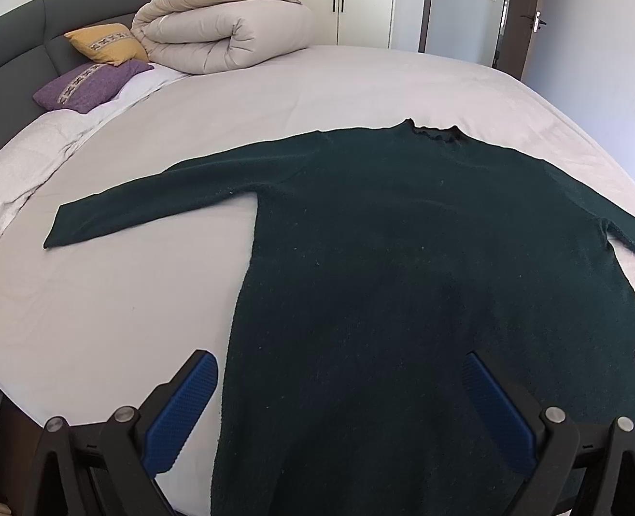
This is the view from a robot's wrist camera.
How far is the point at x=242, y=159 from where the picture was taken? Close to 39.8 cm.
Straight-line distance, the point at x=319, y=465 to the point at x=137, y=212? About 36.4 cm.
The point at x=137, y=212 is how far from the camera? Close to 34.7 cm.
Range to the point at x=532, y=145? It's about 48.3 cm away.
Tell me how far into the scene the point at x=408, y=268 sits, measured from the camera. I'd estimate 26.1 cm.
